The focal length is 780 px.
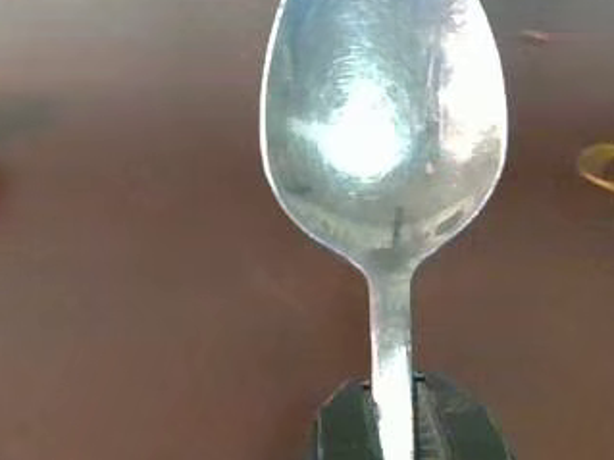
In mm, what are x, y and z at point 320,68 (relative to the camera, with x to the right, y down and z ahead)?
(2, -27, 135)

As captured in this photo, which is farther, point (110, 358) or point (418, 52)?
point (110, 358)

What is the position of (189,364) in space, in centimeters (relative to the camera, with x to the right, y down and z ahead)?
(-4.3, 4.9, 28.2)

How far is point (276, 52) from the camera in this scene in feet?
0.453

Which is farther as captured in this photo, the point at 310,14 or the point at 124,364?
the point at 124,364

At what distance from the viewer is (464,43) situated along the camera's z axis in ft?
0.440

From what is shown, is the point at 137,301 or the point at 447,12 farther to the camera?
the point at 137,301

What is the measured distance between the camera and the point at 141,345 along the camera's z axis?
0.967 ft

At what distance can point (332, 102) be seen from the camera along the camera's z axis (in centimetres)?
13.3

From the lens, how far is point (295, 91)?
0.136 m

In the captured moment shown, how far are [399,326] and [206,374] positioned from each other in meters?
0.178

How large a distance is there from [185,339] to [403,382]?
0.678 ft

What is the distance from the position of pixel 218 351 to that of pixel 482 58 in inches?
7.12

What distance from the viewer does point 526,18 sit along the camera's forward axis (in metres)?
0.562

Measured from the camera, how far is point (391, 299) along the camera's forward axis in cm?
11.4

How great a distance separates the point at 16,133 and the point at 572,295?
0.351m

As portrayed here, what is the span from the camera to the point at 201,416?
0.846ft

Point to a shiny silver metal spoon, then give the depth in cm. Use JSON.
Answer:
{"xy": [383, 118], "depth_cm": 13.1}
